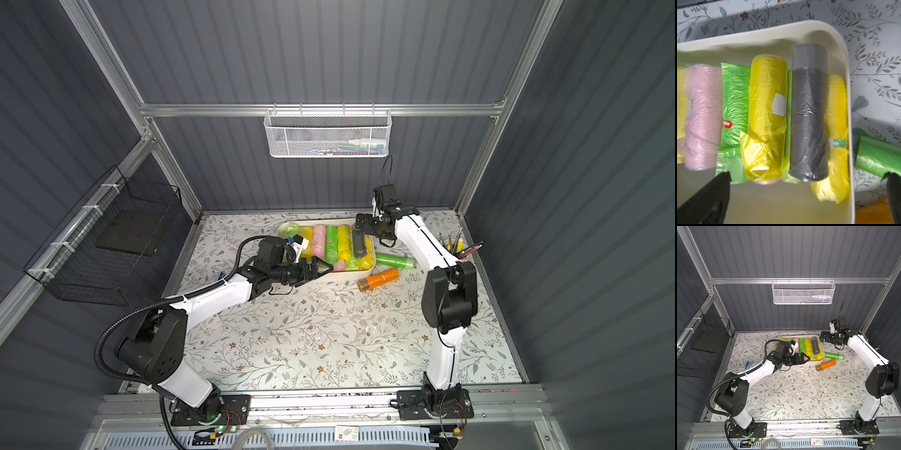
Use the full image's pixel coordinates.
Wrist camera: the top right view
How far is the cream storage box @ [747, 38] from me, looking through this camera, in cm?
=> 23.3 cm.
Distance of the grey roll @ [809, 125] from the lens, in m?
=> 0.174 m.
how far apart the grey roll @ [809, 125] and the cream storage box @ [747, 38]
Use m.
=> 0.153 m.
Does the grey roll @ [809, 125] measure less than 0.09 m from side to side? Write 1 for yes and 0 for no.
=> 1
